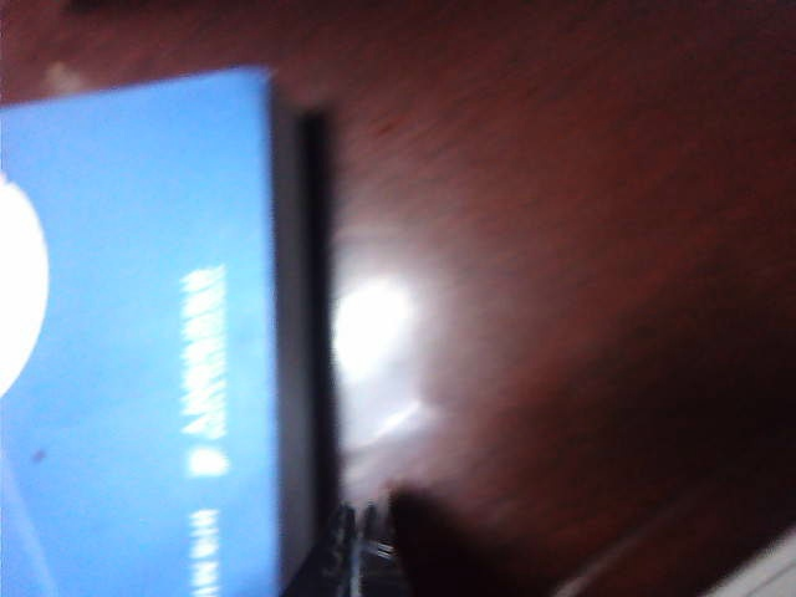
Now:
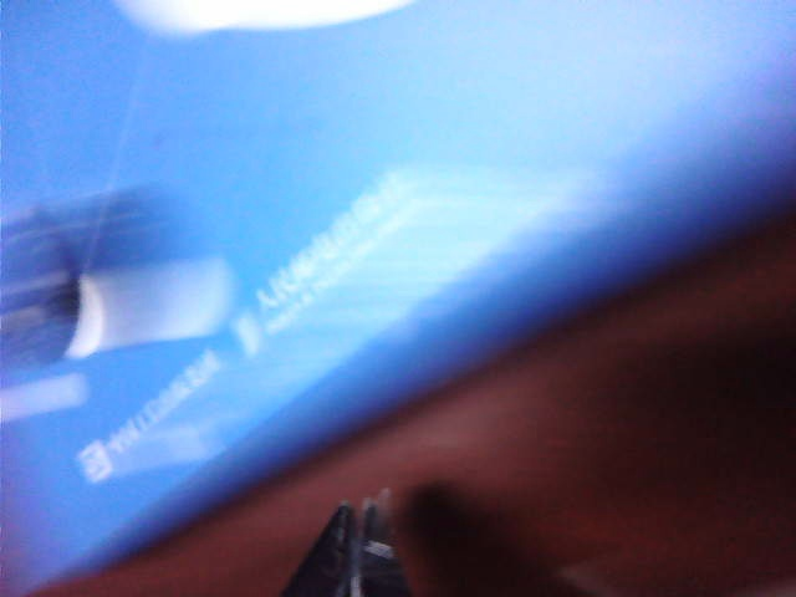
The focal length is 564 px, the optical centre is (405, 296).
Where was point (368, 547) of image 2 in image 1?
on the gripper
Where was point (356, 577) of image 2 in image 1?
on the gripper
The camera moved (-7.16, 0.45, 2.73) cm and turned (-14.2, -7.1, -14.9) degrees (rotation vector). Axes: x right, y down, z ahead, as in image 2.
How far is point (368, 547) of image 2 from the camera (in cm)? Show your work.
In image 1: it moves with the camera, so can't triangulate
Depth ≈ 8.3 cm
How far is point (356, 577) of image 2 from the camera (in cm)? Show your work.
In image 1: it moves with the camera, so can't triangulate
Depth ≈ 8.0 cm
